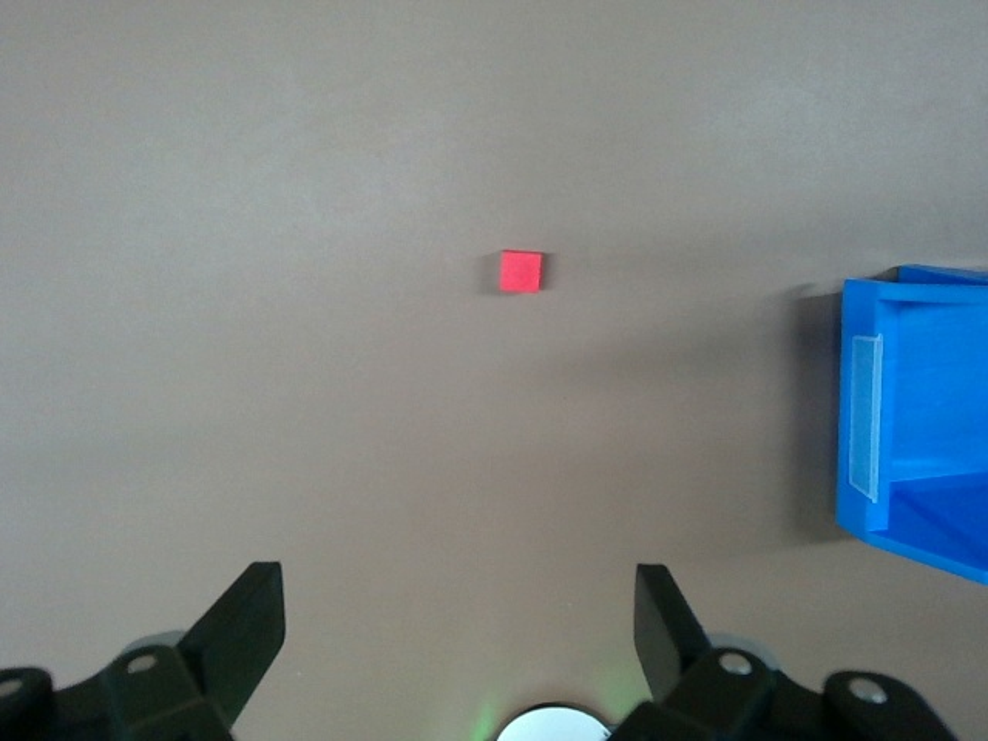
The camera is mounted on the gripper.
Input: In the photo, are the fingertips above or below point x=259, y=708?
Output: Above
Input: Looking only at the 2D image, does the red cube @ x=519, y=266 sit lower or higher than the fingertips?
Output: Higher
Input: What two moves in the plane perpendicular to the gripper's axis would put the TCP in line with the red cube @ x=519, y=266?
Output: Right by 0.028 metres, up by 0.128 metres
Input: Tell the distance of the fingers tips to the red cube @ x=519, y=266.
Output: Approximately 0.409 metres
